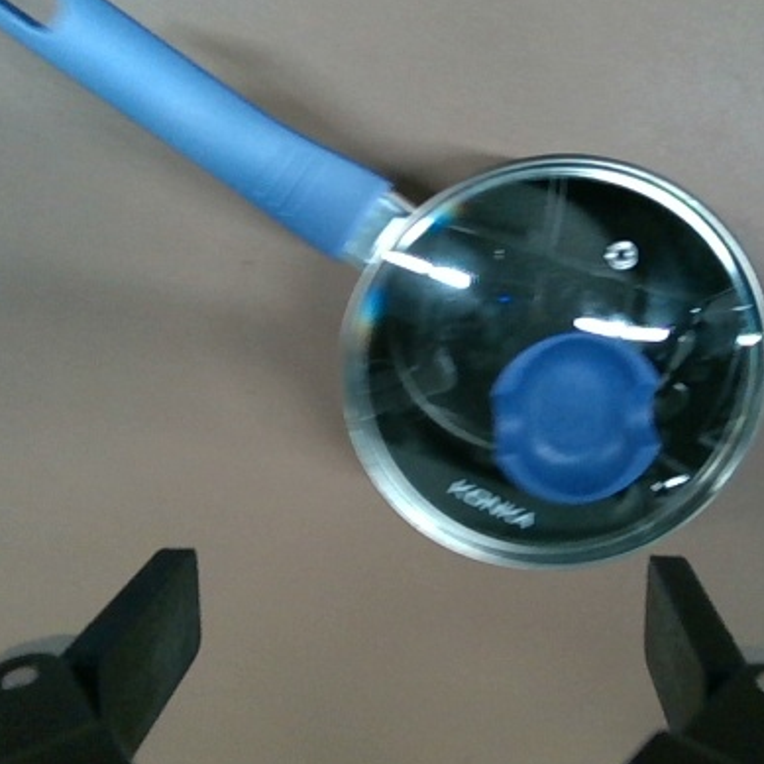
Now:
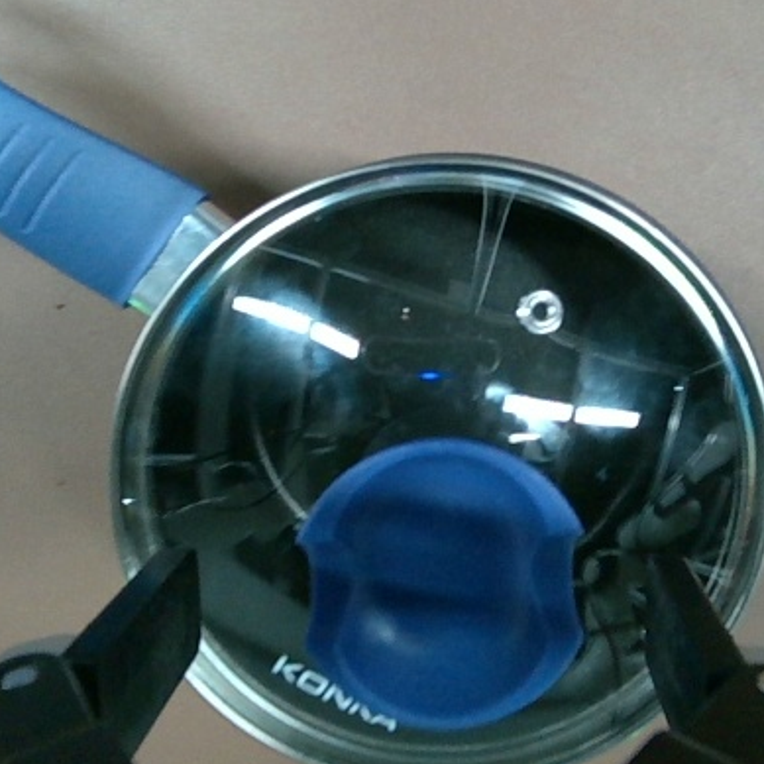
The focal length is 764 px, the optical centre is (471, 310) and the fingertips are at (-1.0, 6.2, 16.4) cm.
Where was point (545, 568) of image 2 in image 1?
[638, 404]
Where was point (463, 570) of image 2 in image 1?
[587, 409]
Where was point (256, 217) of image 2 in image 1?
[436, 201]
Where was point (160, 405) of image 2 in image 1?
[373, 329]
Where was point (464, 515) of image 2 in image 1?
[591, 376]
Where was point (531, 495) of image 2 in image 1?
[630, 361]
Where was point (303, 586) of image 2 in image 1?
[469, 436]
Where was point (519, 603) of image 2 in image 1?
[622, 426]
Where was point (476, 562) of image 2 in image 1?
[598, 403]
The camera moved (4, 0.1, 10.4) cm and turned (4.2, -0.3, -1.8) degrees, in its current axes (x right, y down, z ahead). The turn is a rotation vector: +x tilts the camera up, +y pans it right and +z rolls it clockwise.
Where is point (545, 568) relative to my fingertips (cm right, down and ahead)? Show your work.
Match in image 1: (638, 404)
Lens distortion: small
Without the rotation = (638, 404) rotated by (-4.2, 0.3, 1.8) degrees = (640, 467)
Parallax in y = 467 - 568 = -101 px
Pixels from centre = 467 - 310 = 157 px
Depth = (focal length * move down - pixels from centre * move ahead) / parallax = (764 * 0.1 - 157 * 10.4) / (-101) = (76.4 - 1632.8) / (-101) = -1556.4 / (-101) = 15.4 cm
Right of the camera = (x - centre x) * depth / focal length = (545 - 471) * 15.4 / 764 = 1.5 cm
Down from the camera = (y - centre y) * depth / focal length = (568 - 310) * 15.4 / 764 = 5.2 cm
Offset = (right, down, depth) - fingertips = (1.5, 5.2, 15.4) - (-1.0, 6.2, 16.4) = (2.5, -1.0, -1.0) cm
Between the fingers? maybe
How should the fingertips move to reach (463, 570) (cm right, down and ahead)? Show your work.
Match in image 1: (587, 409)
Lens distortion: small
Without the rotation = (587, 409) rotated by (-4.2, 0.3, 1.8) degrees = (588, 470)
Parallax in x = 588 - 463 = 125 px
Pixels from centre = 588 - 471 = 117 px
Depth = (focal length * move right - pixels from centre * move ahead) / parallax = (764 * 4 - 117 * 10.4) / 125 = (3056 - 1216.8) / 125 = 1839.2 / 125 = 14.7 cm
Right of the camera = (x - centre x) * depth / focal length = (463 - 471) * 14.7 / 764 = -0.2 cm
Down from the camera = (y - centre y) * depth / focal length = (570 - 310) * 14.7 / 764 = 5.0 cm
Offset = (right, down, depth) - fingertips = (-0.2, 5.0, 14.7) - (-1.0, 6.2, 16.4) = (0.8, -1.2, -1.7) cm
Between the fingers? maybe
